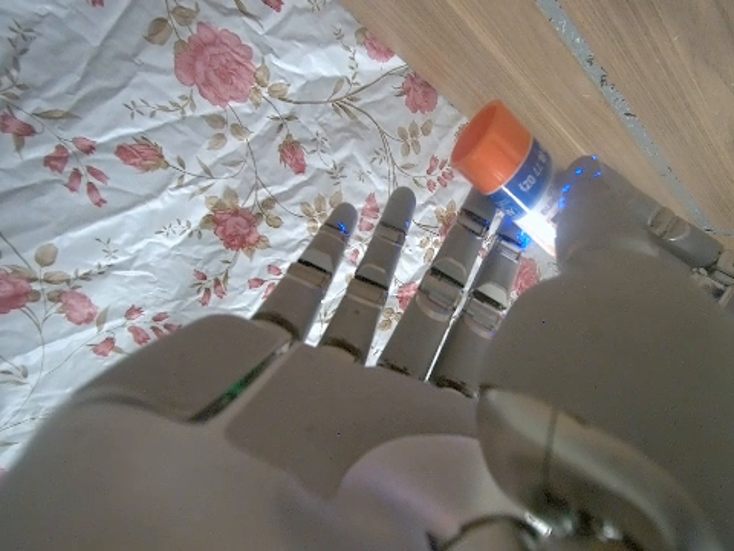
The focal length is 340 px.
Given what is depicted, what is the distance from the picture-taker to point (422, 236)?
560 millimetres

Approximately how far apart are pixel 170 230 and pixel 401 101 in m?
0.351

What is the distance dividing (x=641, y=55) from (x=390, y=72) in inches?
12.87

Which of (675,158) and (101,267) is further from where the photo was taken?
(101,267)

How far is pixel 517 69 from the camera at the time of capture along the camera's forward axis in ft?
1.221

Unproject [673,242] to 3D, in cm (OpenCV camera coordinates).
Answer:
(18.7, -1.9, 18.2)

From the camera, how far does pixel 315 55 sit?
1.537 ft

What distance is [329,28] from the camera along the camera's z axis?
463 millimetres

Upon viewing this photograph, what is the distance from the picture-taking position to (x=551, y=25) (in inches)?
11.37

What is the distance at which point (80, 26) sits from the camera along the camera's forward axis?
403 millimetres

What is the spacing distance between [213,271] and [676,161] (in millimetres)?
594

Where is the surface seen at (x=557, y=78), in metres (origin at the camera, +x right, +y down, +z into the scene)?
(0.205, -0.195, 0.345)

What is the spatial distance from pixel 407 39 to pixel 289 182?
0.229 metres

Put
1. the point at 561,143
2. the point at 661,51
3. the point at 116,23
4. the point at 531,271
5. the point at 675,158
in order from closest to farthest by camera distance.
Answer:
the point at 661,51, the point at 675,158, the point at 116,23, the point at 561,143, the point at 531,271

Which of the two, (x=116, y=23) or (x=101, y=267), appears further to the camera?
(x=101, y=267)

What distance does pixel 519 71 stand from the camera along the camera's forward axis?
37.1cm

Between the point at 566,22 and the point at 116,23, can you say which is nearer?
the point at 566,22

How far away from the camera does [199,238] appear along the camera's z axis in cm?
48.9

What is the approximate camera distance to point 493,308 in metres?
0.121

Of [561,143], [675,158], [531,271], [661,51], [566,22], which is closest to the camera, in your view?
[661,51]

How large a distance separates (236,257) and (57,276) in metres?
0.179

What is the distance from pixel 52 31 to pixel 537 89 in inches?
19.82

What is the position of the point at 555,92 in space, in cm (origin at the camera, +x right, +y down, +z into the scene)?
(21.6, -19.3, 36.7)
